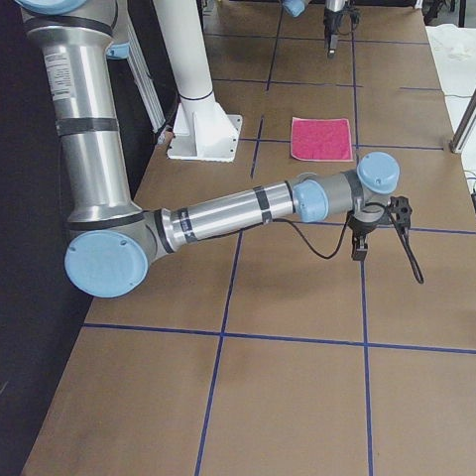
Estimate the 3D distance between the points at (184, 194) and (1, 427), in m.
0.807
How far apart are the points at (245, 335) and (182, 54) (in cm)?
87.6
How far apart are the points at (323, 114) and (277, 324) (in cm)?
95.6
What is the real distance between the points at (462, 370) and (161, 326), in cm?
82.7
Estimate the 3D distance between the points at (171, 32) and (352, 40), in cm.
117.2
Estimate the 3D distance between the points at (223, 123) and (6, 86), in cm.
72.4
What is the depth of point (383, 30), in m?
1.985
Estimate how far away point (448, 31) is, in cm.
217.8
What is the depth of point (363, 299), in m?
1.084
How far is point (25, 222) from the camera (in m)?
0.898
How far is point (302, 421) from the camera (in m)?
0.896
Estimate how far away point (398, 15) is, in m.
2.080
